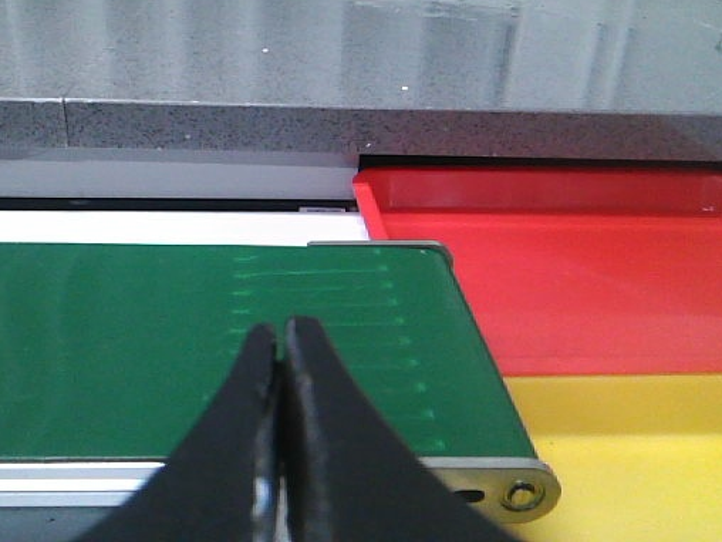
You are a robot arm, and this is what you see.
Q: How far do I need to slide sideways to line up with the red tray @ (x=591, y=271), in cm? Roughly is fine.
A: I'd say 21 cm to the right.
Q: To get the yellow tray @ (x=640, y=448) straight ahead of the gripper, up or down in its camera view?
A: Go down to aim at the yellow tray @ (x=640, y=448).
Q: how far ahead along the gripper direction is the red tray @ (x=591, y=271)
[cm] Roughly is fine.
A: That'd be 34 cm.
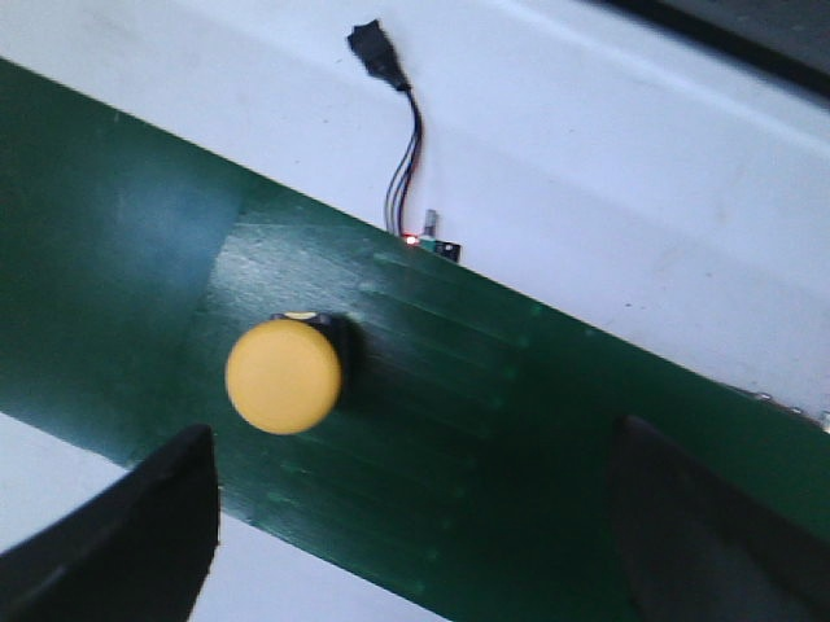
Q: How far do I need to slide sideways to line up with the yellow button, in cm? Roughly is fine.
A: I'd say 4 cm to the left.
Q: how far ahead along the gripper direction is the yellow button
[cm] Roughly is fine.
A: That'd be 7 cm.
